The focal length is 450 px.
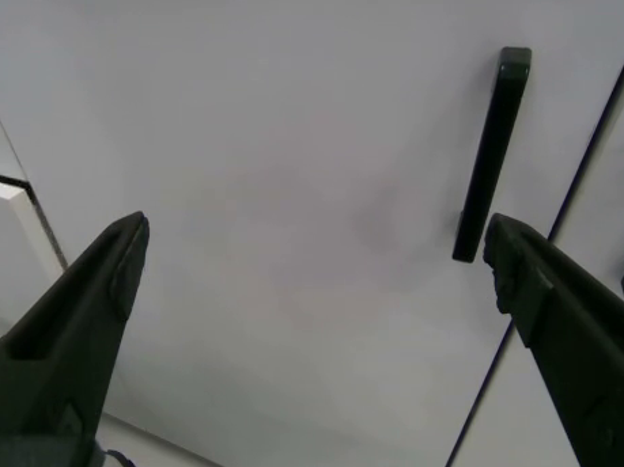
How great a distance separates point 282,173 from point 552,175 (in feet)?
0.467

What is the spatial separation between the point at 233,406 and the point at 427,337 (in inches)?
10.28

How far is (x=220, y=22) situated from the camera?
0.226m

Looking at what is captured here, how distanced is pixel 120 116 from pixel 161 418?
0.436m

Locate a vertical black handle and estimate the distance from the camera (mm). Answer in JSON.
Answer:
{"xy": [495, 155], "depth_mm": 200}

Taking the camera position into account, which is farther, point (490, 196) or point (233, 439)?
point (233, 439)

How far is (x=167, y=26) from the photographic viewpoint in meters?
0.238

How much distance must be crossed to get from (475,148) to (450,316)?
0.378 ft

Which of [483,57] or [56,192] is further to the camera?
[56,192]

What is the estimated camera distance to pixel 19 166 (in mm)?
359

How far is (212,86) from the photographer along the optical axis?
0.250m

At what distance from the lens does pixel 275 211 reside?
0.950 feet

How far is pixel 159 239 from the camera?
35.1cm

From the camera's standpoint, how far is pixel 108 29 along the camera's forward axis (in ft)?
0.825

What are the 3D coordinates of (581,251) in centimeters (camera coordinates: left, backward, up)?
(-13.2, -22.6, -0.9)

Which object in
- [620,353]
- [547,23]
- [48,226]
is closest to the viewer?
[620,353]

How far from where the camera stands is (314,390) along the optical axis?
15.45 inches

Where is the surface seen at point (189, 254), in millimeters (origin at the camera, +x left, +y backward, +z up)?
(98, -349, -17)
